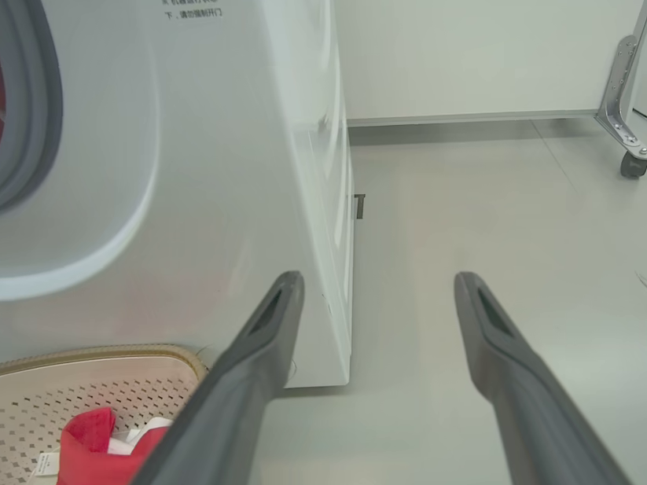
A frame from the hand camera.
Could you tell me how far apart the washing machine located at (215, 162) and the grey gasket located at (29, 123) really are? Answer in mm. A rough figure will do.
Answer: 111 millimetres
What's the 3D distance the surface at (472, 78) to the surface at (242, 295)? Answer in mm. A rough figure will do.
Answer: 651 millimetres
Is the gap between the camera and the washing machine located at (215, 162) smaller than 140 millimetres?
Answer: nope
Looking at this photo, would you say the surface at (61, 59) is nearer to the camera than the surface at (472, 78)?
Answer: yep
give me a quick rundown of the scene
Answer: A white front-loading washing machine stands on a pale, shiny floor at the left, with a beige perforated basket holding red and white fabric in front of it. A white panel with a metal bracket and a small black wheel is in the back at the right. Two grey gripper fingers reach in from the bottom edge.
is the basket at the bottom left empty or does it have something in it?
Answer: has something in it
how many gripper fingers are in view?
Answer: two
